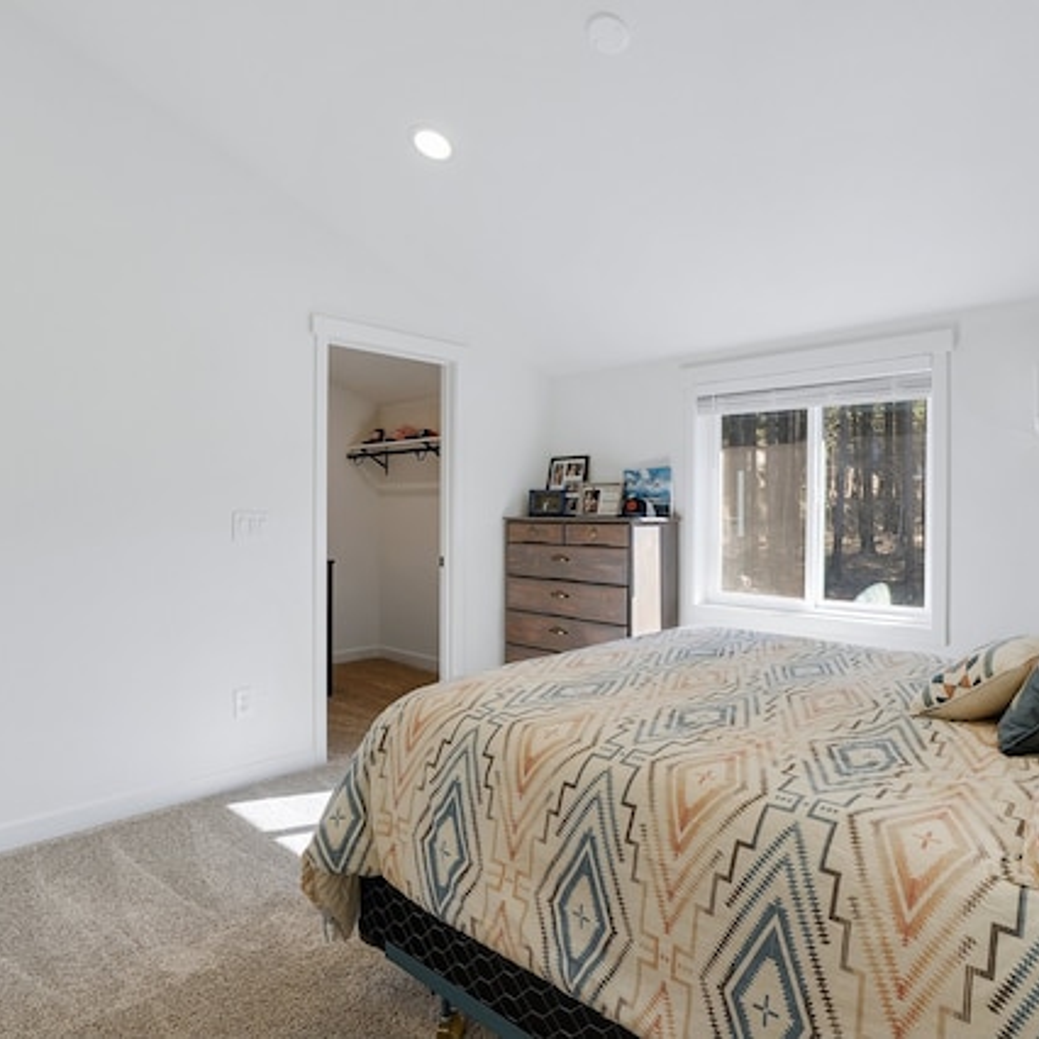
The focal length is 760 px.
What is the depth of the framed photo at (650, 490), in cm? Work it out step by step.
Endpoints: (656, 464), (656, 517)
Physical size ~ 28.1 cm
Size in the image = 517 - 464 = 53 px
Distance from the camera = focal length * physical size / size in the image = 760 * 28.1 / 53 = 402.9 cm
